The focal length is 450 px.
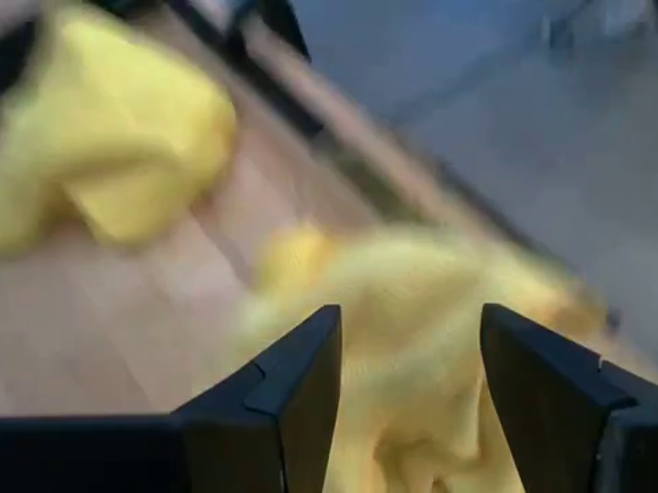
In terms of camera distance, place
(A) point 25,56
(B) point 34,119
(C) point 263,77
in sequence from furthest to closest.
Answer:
(A) point 25,56 → (C) point 263,77 → (B) point 34,119

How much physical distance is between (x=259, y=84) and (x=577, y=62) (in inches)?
54.59

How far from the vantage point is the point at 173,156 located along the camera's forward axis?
0.310 metres

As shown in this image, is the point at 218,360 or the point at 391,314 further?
the point at 218,360

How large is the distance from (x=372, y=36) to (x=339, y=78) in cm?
21.8

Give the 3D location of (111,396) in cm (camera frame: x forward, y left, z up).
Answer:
(29.1, 13.5, -9.4)

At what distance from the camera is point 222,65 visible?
38.5 centimetres

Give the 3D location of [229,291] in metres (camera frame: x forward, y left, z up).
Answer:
(0.302, 0.065, -0.029)

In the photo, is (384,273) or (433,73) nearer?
(384,273)

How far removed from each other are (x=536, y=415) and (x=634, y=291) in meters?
1.207

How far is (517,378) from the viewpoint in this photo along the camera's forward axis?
81 millimetres

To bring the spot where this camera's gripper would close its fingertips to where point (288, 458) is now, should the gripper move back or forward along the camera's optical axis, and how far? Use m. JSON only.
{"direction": "back", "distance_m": 0.045}

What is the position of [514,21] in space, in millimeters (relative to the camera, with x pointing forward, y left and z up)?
(1471, -642, 781)

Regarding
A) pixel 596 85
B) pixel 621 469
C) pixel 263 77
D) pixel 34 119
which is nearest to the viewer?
pixel 621 469

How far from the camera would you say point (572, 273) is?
3.564 feet

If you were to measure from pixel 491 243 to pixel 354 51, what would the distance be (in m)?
1.459

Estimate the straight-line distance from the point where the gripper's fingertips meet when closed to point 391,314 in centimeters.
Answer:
7.0

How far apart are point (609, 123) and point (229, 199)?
1.325 metres

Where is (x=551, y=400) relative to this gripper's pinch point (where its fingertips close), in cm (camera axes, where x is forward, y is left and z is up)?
(-3.9, -1.4, -0.7)

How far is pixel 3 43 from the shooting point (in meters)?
0.423

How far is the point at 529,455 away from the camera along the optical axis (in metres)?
0.077

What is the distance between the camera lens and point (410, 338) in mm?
174

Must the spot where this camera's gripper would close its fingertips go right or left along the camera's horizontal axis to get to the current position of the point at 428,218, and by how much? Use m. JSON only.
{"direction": "right", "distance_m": 0.042}

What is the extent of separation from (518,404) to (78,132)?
0.318 metres

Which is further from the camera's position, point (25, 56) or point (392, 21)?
point (392, 21)

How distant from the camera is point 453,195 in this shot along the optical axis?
293 millimetres

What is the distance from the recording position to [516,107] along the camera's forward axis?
132.9 cm
